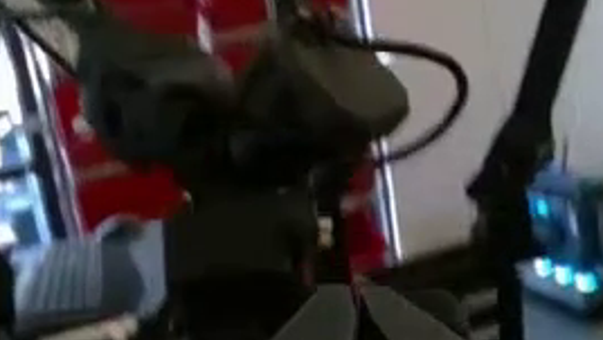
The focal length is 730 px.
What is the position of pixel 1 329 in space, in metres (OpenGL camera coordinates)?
(-0.275, -0.146, -0.655)

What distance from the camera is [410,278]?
0.839 meters

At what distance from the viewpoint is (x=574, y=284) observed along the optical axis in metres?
2.973

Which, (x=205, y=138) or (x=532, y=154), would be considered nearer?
(x=205, y=138)

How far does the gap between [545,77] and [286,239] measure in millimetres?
588

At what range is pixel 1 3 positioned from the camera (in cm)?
46.1

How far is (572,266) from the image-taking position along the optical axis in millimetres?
3051

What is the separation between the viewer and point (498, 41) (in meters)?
3.446

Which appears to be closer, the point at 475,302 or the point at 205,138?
the point at 205,138

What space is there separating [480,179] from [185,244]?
61.1 centimetres

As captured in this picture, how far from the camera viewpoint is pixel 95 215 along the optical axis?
2.616m

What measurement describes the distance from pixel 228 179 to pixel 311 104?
0.210 ft

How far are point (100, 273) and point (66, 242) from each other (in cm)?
28.4

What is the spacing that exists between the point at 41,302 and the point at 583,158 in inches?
122.54

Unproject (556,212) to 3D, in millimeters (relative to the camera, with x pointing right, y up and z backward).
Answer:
(1055, -179, -3026)

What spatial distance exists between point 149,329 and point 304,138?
45.2 centimetres

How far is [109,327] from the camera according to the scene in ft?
2.768

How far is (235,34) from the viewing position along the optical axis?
9.106ft

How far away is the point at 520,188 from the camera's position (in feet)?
2.761

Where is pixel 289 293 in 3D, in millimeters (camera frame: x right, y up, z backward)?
(-5, -52, -304)
